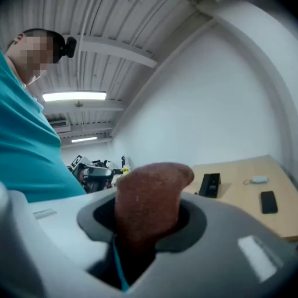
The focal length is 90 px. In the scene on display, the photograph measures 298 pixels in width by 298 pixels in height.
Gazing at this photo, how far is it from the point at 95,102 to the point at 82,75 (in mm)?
885

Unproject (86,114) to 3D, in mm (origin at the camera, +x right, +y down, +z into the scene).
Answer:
(-2182, -1208, 2561)

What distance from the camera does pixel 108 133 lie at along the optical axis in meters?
4.734

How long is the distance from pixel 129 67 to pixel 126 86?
57.2cm

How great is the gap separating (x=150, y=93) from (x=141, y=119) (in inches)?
25.70

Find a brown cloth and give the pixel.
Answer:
(149, 201)

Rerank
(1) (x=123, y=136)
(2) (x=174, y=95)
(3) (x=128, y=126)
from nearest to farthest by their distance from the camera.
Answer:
(2) (x=174, y=95) → (3) (x=128, y=126) → (1) (x=123, y=136)

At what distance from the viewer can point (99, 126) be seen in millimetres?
3500

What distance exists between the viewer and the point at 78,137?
3823 millimetres

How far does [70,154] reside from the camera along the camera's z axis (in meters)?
3.645

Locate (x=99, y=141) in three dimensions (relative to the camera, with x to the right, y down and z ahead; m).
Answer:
(-2.697, -0.427, 4.387)

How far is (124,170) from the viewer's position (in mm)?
1747

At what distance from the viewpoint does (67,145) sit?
11.015 ft

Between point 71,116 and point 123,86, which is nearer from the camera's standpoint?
point 123,86

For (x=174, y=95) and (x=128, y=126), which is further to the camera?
(x=128, y=126)

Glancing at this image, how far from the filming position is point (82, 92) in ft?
3.518

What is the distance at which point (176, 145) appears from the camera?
5.006 ft

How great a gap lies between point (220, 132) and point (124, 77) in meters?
2.138
